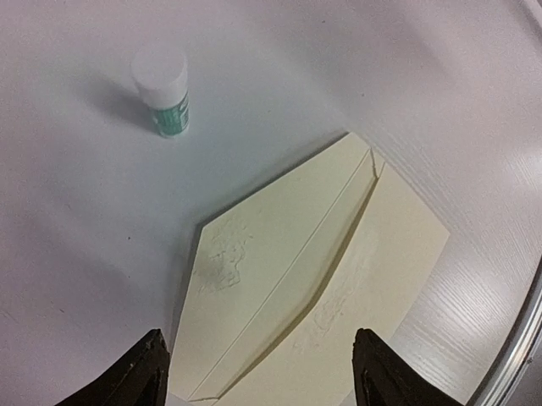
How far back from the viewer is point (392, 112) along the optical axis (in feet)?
0.662

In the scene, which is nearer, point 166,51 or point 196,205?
point 166,51

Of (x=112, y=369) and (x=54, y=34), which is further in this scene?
(x=54, y=34)

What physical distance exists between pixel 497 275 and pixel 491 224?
0.061 metres

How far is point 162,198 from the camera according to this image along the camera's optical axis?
165mm

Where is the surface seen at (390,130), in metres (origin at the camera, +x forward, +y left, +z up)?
(0.201, -0.097, 0.052)

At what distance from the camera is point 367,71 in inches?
7.78

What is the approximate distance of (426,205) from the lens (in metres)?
0.207

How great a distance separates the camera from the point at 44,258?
0.147 meters

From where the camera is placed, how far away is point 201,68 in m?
0.171

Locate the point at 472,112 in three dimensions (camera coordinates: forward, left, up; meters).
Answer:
(0.226, -0.208, 0.086)

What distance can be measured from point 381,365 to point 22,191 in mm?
212

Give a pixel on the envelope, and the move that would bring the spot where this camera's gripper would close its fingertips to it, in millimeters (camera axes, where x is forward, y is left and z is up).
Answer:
(330, 279), offset (95, -46, -2)

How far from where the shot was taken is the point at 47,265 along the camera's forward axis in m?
0.147

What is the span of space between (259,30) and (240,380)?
24.5 centimetres

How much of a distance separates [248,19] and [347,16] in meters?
0.084

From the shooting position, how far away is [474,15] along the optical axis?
9.44 inches

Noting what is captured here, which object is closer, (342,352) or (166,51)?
(166,51)
